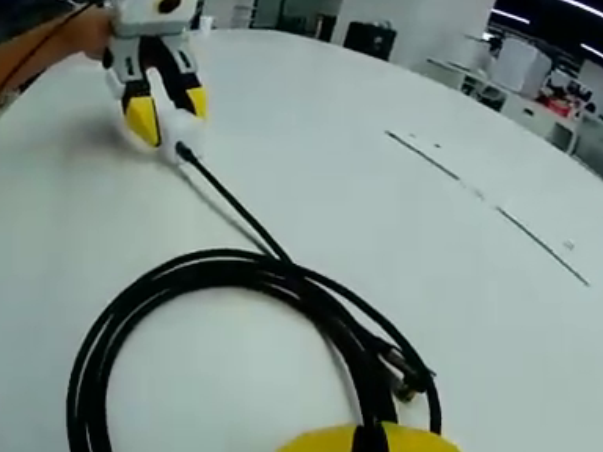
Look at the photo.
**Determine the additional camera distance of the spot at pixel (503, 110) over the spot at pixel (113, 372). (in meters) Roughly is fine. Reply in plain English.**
My estimate is 1.75 meters.

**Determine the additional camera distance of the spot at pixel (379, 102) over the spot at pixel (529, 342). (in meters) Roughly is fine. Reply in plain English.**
My estimate is 0.38 meters.

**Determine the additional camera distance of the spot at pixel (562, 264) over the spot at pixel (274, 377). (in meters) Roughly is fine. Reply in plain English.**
My estimate is 0.10 meters.

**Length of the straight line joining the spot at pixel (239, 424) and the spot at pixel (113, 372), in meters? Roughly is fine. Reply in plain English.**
It's about 0.07 meters.

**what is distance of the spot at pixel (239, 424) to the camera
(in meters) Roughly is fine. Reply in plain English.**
Maybe 0.11 meters.

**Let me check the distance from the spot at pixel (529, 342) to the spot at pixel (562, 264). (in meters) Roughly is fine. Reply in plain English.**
Looks like 0.13 meters.

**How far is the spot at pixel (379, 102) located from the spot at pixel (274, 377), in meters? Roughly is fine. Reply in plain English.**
Roughly 0.51 meters.

